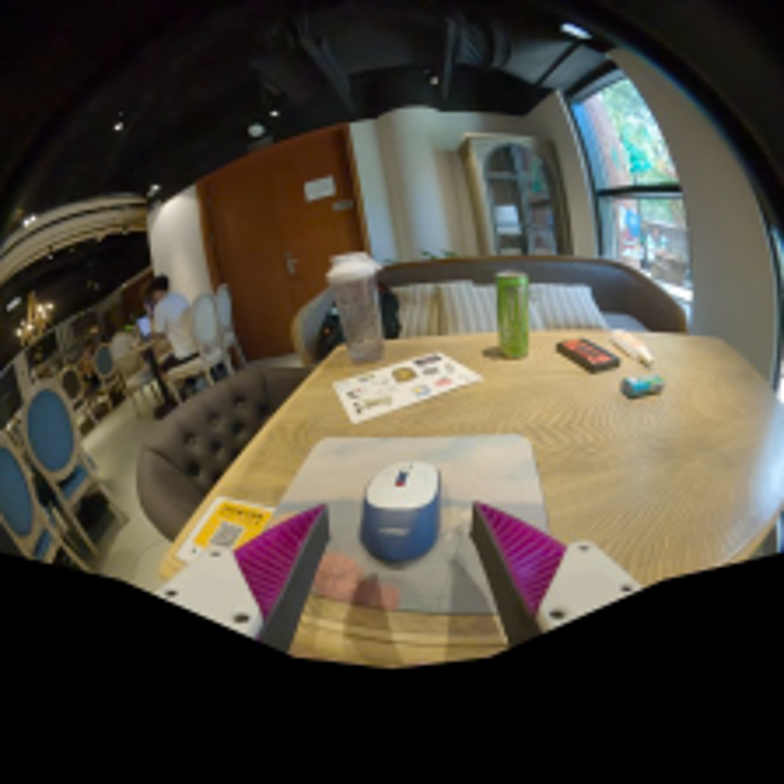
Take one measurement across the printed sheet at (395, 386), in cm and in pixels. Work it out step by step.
True size ≈ 22.4 cm
Endpoints: (340, 405), (463, 364)
Size in pixels = √((463 - 340)² + (405 - 364)²) = 130 px
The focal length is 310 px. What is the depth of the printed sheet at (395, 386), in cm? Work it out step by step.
Depth = focal length · true size / size in pixels = 310 · 22.4 / 130 = 53.4 cm
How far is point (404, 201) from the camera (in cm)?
250.3
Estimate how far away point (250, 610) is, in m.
0.063
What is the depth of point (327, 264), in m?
2.964
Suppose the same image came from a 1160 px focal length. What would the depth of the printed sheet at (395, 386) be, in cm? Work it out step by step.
Depth = focal length · true size / size in pixels = 1160 · 22.4 / 130 = 199.9 cm
